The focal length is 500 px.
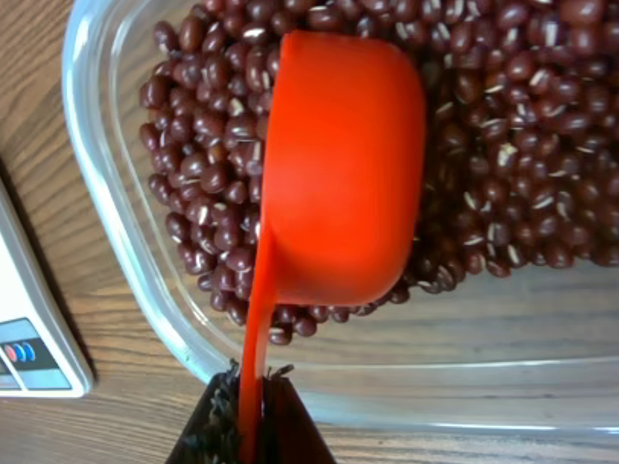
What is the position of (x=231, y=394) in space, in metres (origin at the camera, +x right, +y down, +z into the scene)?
(-0.013, 0.027, 0.081)

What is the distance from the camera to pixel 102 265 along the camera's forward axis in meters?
0.27

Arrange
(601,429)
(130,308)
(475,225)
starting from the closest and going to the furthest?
(475,225)
(601,429)
(130,308)

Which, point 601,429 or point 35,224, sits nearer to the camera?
point 601,429

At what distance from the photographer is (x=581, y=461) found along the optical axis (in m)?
0.17

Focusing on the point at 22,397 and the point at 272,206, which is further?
the point at 22,397

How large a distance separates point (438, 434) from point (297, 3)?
162 millimetres

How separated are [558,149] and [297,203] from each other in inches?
2.30

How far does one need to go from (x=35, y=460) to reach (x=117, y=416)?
0.553 feet

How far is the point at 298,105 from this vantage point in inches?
3.68

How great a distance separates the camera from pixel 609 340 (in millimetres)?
153

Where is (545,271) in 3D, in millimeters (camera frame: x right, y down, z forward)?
(70, 12, 156)

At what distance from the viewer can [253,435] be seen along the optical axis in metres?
0.07

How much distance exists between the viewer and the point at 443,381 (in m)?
0.18

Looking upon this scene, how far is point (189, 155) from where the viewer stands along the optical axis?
125mm

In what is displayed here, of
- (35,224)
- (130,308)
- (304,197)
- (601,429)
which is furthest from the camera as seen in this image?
(35,224)

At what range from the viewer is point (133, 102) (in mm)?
129

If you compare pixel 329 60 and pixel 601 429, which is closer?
pixel 329 60

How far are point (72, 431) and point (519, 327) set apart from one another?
33.1 centimetres

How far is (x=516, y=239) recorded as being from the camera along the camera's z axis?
120 mm

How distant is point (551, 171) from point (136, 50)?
102 millimetres

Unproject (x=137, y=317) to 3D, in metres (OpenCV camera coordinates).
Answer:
(-0.096, 0.047, 0.268)

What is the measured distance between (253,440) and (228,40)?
0.291 feet
